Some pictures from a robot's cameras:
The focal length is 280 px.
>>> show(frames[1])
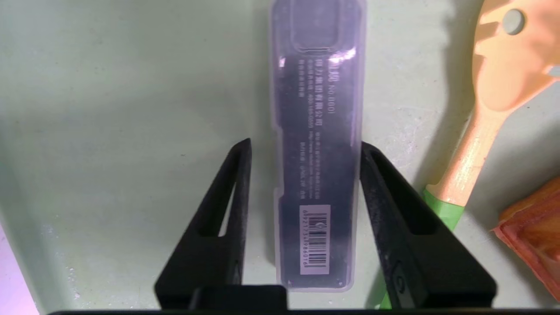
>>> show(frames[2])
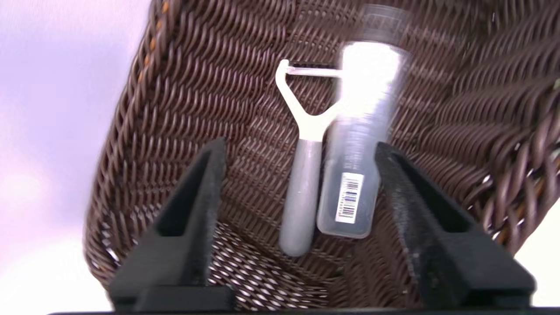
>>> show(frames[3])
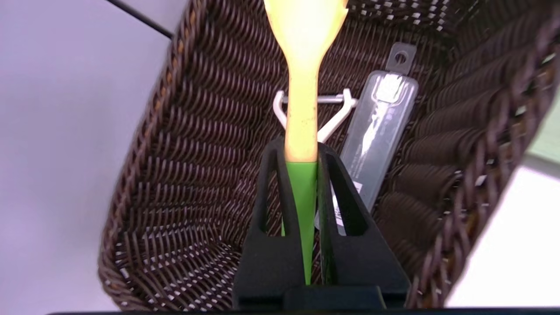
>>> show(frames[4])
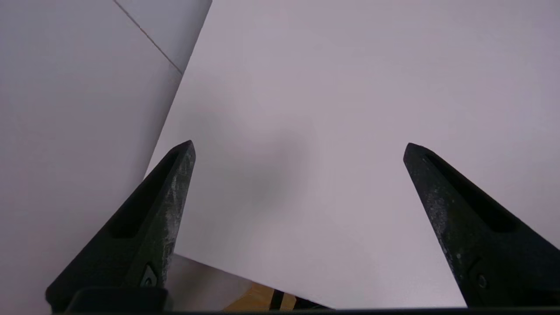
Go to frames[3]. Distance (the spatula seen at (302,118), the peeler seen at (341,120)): 10.9 centimetres
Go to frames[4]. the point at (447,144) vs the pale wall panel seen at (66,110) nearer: The pale wall panel seen at (66,110)
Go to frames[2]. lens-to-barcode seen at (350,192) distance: 18.6 centimetres
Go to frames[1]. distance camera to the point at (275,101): 11.5 centimetres
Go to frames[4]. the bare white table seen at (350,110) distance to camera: 28.7 centimetres
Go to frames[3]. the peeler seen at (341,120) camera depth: 22.2 centimetres
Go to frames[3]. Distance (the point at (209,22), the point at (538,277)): 27.4 centimetres
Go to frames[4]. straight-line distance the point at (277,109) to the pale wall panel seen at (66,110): 18.6 centimetres
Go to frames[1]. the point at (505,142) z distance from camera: 12.3 centimetres
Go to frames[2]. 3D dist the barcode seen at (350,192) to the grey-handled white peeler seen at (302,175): 3.5 centimetres
